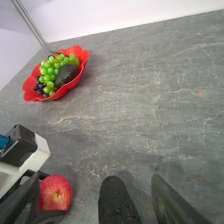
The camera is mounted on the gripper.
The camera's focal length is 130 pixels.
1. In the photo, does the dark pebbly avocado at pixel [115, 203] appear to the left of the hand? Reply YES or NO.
NO
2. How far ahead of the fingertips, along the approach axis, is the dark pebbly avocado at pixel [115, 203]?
Moving straight along its axis, the tool tip reaches the level of the dark pebbly avocado at pixel [115, 203] after 2.9 centimeters.
